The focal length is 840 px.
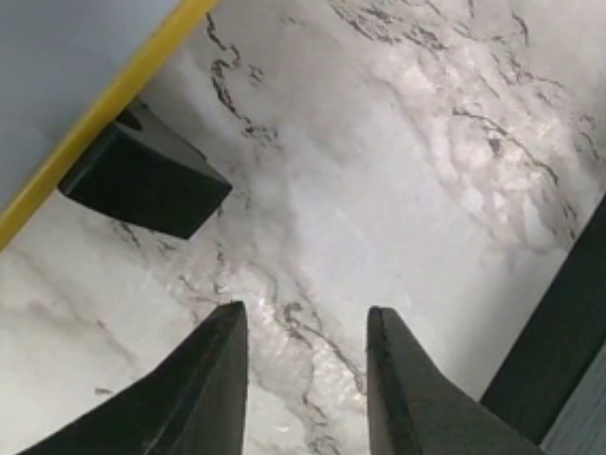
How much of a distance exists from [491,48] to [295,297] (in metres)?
0.07

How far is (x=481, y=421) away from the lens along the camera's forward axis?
91mm

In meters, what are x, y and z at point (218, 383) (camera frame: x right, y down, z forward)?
(-0.011, 0.021, 0.112)

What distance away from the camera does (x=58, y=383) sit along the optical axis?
18.0 cm

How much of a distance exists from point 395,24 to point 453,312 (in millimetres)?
67

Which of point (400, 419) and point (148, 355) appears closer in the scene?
point (400, 419)

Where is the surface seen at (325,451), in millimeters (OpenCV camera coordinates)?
(6, 53, 199)

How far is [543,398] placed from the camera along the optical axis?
0.18 m

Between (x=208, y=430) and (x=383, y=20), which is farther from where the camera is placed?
(x=383, y=20)

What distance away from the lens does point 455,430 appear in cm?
8.8

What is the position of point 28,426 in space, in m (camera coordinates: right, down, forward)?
(-0.059, 0.043, 0.183)

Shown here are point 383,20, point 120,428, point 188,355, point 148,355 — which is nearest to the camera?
point 120,428

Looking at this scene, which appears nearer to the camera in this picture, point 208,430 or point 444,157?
point 208,430

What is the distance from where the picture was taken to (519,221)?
0.598 ft

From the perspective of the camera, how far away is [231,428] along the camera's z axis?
12.4cm

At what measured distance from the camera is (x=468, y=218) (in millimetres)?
180

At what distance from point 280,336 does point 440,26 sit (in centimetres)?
7.4

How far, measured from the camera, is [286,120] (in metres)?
0.17

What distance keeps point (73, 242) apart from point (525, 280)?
0.324 feet

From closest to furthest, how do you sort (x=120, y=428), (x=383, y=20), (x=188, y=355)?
1. (x=120, y=428)
2. (x=188, y=355)
3. (x=383, y=20)

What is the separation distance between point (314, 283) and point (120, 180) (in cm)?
6.4

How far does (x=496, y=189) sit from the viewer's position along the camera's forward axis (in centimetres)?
17.8

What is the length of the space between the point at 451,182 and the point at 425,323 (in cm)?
3.3
